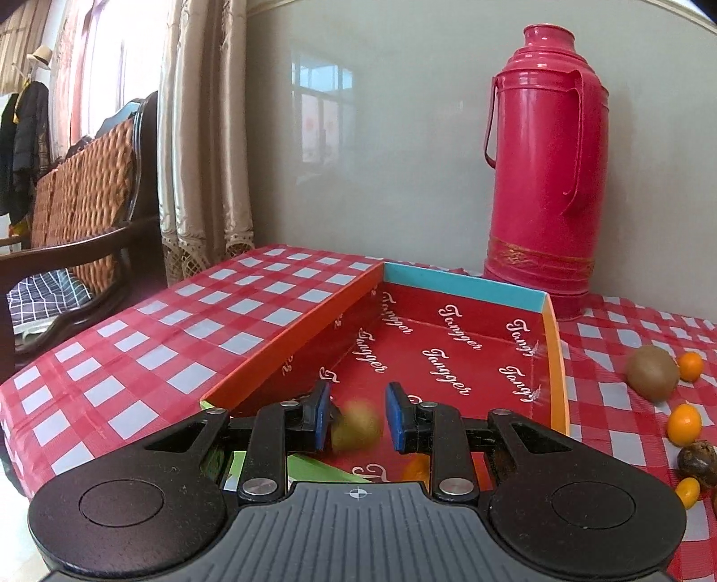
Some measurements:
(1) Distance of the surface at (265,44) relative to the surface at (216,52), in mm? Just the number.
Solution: 111
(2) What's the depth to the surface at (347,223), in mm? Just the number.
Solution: 613
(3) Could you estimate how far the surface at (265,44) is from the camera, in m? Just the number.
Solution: 0.532
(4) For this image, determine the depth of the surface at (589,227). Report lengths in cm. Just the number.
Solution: 31.4
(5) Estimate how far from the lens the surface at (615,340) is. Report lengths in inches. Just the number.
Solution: 12.1
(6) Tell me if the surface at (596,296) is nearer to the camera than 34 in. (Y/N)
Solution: Y
